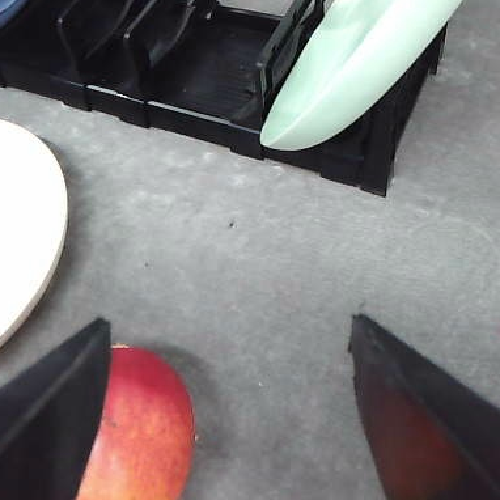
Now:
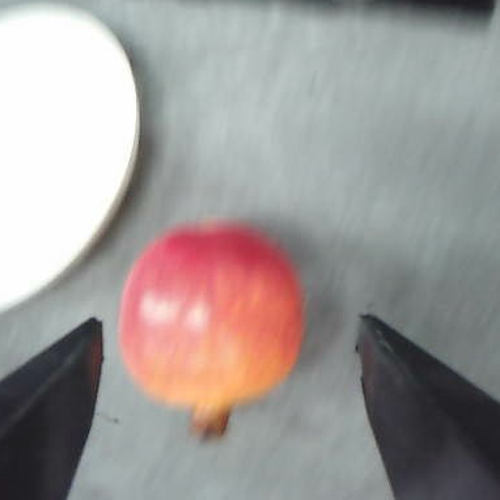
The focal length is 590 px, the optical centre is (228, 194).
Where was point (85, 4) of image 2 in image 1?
[30, 113]
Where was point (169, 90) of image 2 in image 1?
[97, 208]
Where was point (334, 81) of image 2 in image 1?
[250, 225]
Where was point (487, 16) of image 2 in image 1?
[383, 191]
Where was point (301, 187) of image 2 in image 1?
[208, 320]
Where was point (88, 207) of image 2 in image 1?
out of view
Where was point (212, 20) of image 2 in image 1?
[148, 150]
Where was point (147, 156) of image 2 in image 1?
[65, 268]
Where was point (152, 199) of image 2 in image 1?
[63, 311]
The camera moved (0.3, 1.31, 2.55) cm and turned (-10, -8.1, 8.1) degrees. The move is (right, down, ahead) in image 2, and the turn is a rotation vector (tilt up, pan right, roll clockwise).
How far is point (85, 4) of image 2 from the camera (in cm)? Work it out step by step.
Match in image 1: (30, 113)
Lens distortion: small
Corrected for the turn = (30, 113) rotated by (10, 8.1, -8.1) degrees = (97, 33)
Parallax in y = 33 − 4 = 29 px
Pixels from centre = 33 − 194 = -161 px
Depth = (focal length × move down − pixels from centre × move ahead) / parallax = (590 × 1.31 − (-161) × 2.55) / 29 = (772.9 − (-410.55)) / 29 = 1183.45 / 29 = 40.8 cm
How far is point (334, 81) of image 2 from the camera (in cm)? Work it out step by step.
Match in image 1: (250, 225)
Lens distortion: small
Corrected for the turn = (250, 225) rotated by (10, 8.1, -8.1) degrees = (332, 112)
Parallax in y = 112 − 81 = 31 px
Pixels from centre = 112 − 194 = -82 px
Depth = (focal length × move down − pixels from centre × move ahead) / parallax = (590 × 1.31 − (-82) × 2.55) / 31 = (772.9 − (-209.1)) / 31 = 982 / 31 = 31.7 cm
